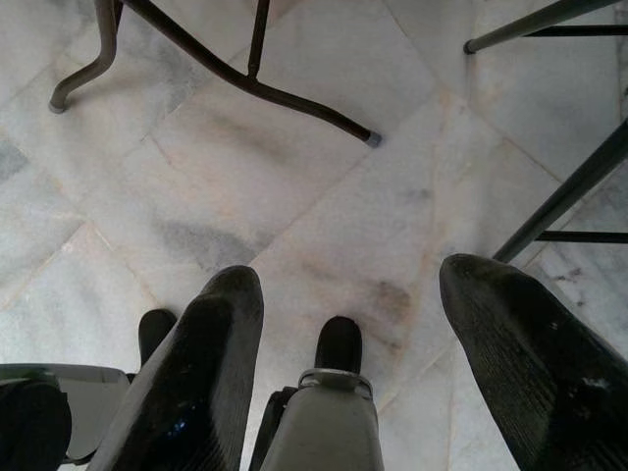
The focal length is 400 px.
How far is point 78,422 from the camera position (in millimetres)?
367

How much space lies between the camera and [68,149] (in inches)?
30.03

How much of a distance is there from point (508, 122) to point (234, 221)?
1.683ft

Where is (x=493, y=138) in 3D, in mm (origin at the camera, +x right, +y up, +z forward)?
(312, 164, 688)

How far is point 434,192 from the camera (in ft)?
2.229

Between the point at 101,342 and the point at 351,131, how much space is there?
0.560 meters

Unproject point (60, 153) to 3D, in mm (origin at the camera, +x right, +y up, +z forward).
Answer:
(-491, 154, 763)

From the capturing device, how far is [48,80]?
0.800 meters

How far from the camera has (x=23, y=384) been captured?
333mm

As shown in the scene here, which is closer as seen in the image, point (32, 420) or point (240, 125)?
point (32, 420)

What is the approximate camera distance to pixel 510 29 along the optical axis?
1.677 feet

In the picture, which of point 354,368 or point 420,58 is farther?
point 420,58

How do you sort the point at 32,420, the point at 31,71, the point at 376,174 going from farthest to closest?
the point at 31,71, the point at 376,174, the point at 32,420

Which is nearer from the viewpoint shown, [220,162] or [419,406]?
[419,406]

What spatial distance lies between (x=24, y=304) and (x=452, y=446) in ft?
2.531

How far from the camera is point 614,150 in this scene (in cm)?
34.1

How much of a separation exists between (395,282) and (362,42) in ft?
1.474

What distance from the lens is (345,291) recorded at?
0.663 metres

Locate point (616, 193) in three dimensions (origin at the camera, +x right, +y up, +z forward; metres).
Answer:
(0.503, 0.066, 0.655)

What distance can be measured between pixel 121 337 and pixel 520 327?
2.408 ft

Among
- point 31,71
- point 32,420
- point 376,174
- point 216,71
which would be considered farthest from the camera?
point 31,71

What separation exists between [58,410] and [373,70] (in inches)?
26.87

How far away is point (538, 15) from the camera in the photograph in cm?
42.6
